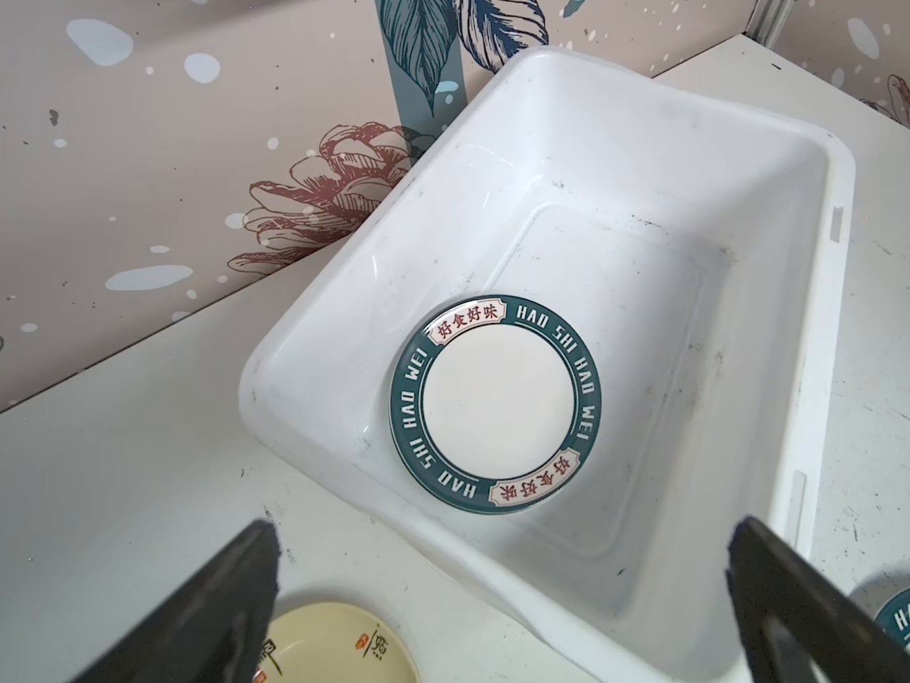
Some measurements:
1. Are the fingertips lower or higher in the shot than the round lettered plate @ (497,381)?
lower
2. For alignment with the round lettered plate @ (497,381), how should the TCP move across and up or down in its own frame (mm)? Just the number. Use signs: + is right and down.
[1, 178]
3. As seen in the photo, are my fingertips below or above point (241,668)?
above
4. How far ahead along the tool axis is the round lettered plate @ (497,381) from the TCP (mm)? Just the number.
268
